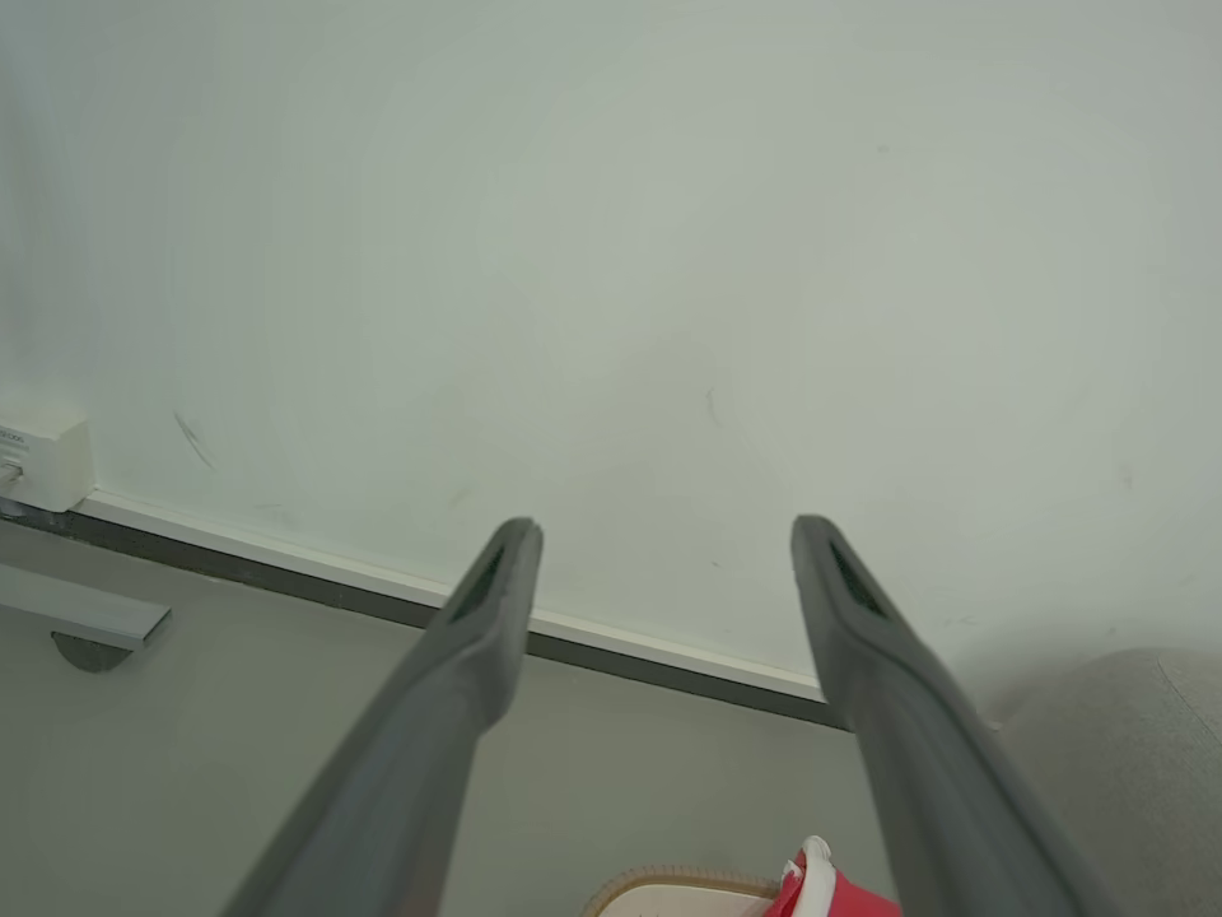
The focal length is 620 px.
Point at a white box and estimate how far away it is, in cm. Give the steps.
Location: (24, 431)
Edge pixels: (21, 395), (37, 505)
Apparent size = √((37 − 21)² + (505 − 395)²) = 111 px
Physical size ≈ 10.7 cm
Distance from the camera = focal length × physical size ÷ apparent size = 620 × 10.7 ÷ 111 = 59.8 cm
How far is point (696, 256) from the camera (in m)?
0.516
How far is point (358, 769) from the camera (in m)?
0.063
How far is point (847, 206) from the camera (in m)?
0.495
